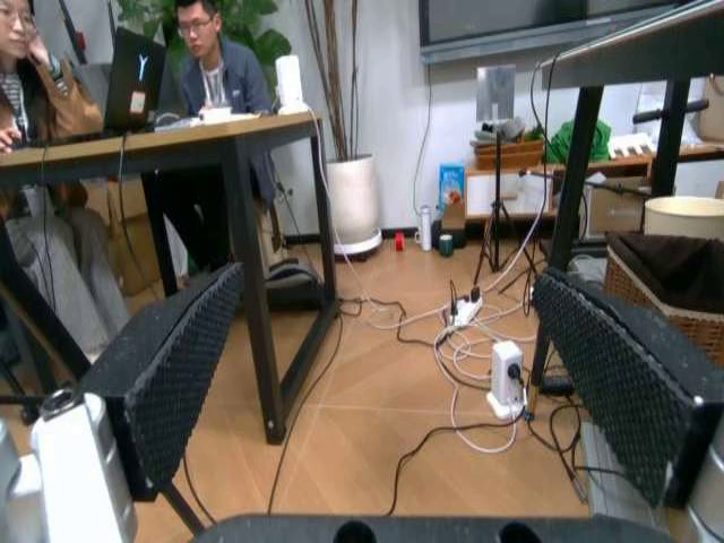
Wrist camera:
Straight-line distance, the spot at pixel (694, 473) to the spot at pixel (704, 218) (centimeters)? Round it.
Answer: 150 cm
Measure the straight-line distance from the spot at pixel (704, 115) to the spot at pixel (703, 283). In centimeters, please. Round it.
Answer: 145 cm
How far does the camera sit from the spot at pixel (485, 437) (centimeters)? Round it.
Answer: 107 cm
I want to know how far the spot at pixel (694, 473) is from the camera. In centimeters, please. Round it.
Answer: 7 cm
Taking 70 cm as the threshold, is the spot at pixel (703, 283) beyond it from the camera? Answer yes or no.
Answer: yes
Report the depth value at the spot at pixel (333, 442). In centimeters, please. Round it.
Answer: 113 cm
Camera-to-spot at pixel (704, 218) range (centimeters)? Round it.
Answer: 115 cm
